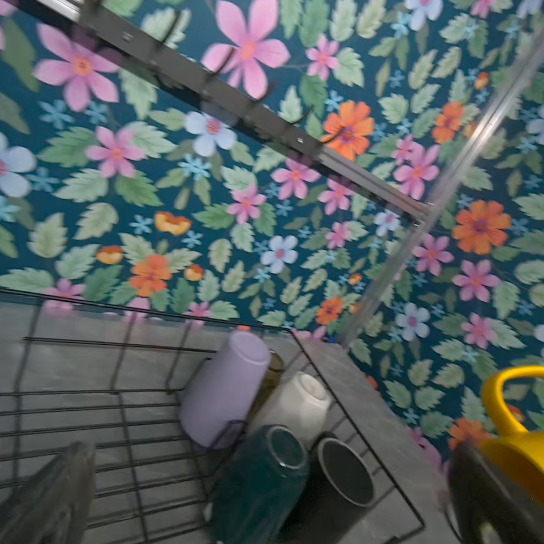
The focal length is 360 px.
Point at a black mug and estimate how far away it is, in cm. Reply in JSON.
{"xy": [338, 496], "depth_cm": 38.3}
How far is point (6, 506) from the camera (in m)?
0.067
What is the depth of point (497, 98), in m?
0.827
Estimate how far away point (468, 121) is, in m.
0.829
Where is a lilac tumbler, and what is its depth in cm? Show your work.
Position in the image: (220, 393)
Edges: (196, 375), (252, 402)
Apparent span = sqrt((252 - 196)^2 + (402 - 375)^2) = 62 px
Real span: about 8.2 cm
Depth = focal length * real span / apparent span = 360 * 8.2 / 62 = 47.6 cm
